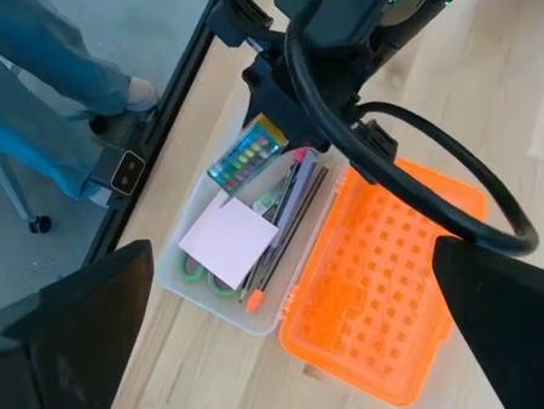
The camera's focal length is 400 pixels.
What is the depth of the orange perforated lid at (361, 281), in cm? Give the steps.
Actual size ~ 15.1 cm
Endpoints: (310, 256), (451, 326)
Size in pixels = sqrt((451 - 310)**2 + (326 - 256)**2) = 157 px
Distance = focal length * actual size / size in pixels = 400 * 15.1 / 157 = 38.5 cm
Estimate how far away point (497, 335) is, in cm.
8.4
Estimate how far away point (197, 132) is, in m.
0.47
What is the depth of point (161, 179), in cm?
45.8
